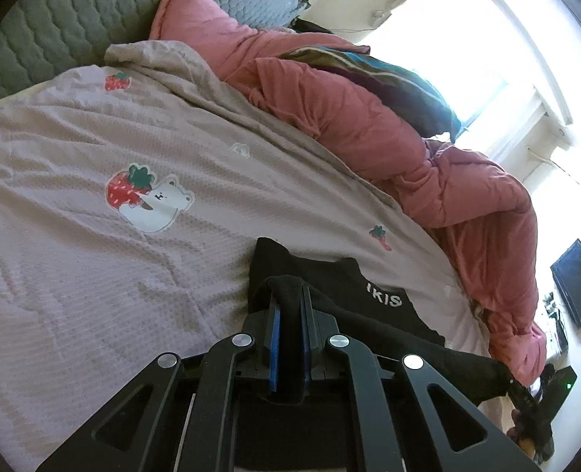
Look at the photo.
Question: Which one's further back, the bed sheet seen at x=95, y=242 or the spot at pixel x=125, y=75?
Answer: The spot at pixel x=125, y=75.

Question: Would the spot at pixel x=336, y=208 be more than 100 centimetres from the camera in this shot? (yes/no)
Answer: No.

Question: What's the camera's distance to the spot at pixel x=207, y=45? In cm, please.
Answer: Around 38.5 centimetres.

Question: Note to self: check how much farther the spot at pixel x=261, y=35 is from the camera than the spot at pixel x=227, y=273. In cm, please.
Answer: Around 26.9 centimetres.

